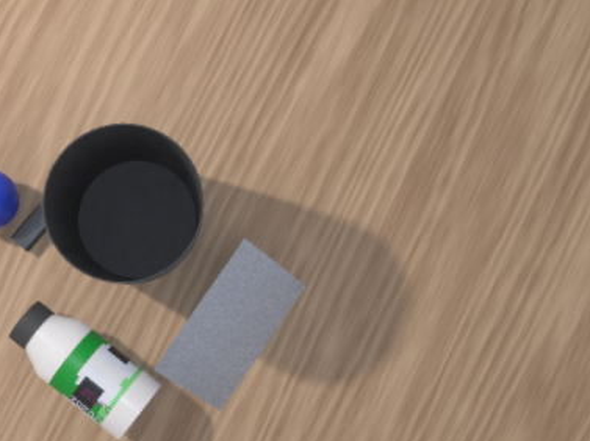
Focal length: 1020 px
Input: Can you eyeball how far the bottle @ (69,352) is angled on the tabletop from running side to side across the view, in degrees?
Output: 38 deg
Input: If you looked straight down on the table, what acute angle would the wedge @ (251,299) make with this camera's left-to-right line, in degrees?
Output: 56 deg
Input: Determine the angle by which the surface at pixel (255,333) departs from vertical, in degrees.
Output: 51 deg
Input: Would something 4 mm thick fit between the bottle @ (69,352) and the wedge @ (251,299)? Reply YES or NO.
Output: YES
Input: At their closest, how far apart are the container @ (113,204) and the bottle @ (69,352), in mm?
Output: 33 mm
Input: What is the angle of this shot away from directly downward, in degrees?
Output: 7 deg
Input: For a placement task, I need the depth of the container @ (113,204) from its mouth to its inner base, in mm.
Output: 107 mm
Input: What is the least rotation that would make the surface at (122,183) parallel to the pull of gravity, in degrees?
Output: 90 deg
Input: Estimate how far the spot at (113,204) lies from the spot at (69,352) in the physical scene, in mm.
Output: 105 mm
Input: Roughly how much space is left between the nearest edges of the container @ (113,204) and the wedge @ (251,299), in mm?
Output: 23 mm
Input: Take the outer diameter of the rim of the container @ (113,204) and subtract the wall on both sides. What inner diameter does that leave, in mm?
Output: 89 mm
